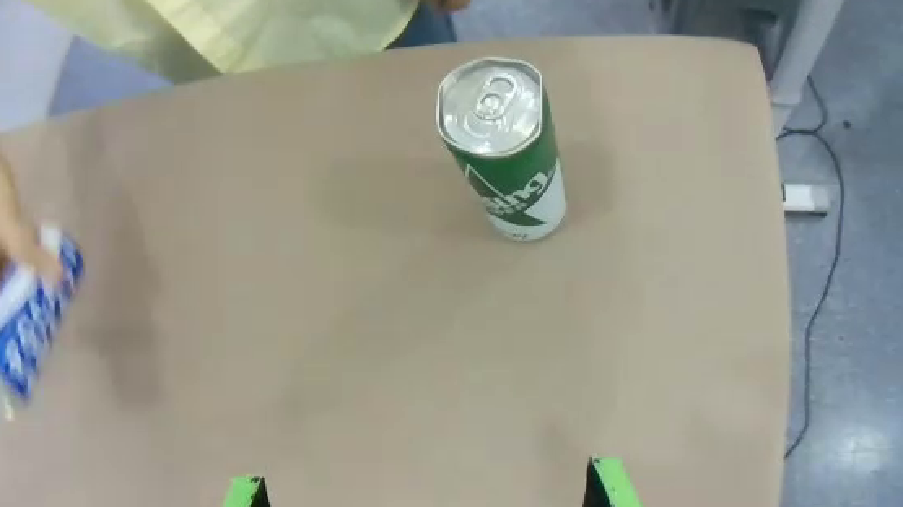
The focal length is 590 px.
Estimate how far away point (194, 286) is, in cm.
45.3
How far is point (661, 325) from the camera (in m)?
0.331
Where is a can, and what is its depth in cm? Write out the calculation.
Position in the image: (492, 103)
Opposite edges: (455, 159), (554, 139)
Apparent size = √((554 - 455)² + (159 - 139)²) = 101 px
Physical size ≈ 4.8 cm
Depth = focal length · physical size / apparent size = 590 · 4.8 / 101 = 28.0 cm
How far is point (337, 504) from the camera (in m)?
0.380
